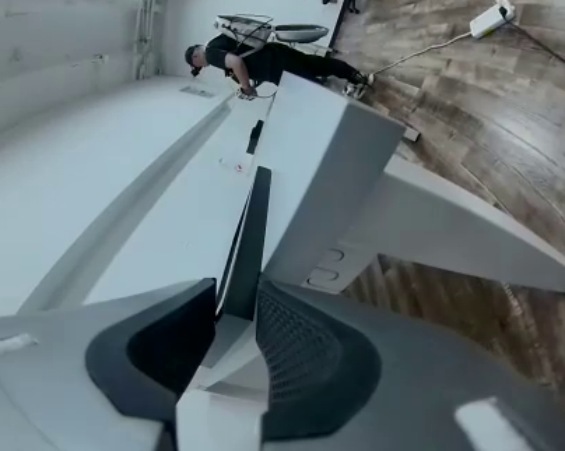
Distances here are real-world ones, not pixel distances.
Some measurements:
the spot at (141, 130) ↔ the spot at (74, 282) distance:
55.0 in
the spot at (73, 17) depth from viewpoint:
34.0 in
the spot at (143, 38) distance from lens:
73.4 in
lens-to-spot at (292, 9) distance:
84.5 in
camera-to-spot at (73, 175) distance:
36.2 in
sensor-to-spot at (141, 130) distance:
58.2 in
